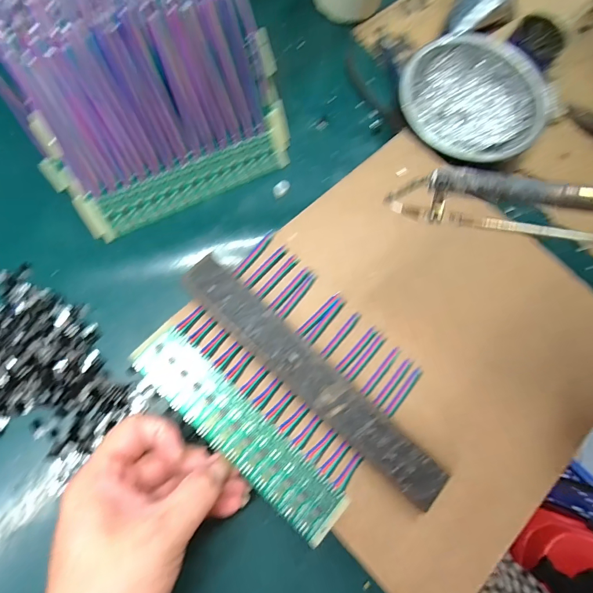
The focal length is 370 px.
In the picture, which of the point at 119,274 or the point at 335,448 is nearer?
the point at 335,448

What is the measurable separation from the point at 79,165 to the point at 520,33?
16.00 inches

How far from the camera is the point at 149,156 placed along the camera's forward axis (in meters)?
0.293

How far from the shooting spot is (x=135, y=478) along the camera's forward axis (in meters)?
0.218

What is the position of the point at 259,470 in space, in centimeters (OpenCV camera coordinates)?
(-2.3, 10.9, 23.4)

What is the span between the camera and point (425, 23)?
0.386 m

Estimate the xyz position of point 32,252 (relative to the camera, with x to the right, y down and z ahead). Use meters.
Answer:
(-0.206, -0.034, 0.291)

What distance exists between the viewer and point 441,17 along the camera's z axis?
1.262ft

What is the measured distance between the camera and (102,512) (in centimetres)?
18.7

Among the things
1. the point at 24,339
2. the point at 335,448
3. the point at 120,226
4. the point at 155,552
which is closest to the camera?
the point at 155,552

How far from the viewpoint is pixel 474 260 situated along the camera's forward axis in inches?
10.70

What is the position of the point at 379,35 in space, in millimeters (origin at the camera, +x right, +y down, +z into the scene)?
(85, -266, 381)

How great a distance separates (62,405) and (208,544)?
0.451 feet

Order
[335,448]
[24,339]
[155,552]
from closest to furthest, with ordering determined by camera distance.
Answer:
[155,552] < [335,448] < [24,339]

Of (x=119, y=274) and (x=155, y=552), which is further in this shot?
(x=119, y=274)

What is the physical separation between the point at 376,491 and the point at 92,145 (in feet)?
1.034

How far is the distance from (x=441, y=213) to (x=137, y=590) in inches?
9.35

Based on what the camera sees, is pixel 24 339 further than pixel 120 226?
No

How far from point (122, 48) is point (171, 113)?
0.161ft

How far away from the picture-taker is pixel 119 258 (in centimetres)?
30.0

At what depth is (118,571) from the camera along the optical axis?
0.168 meters

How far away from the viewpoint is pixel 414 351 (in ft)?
0.866

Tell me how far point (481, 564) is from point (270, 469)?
0.144 metres
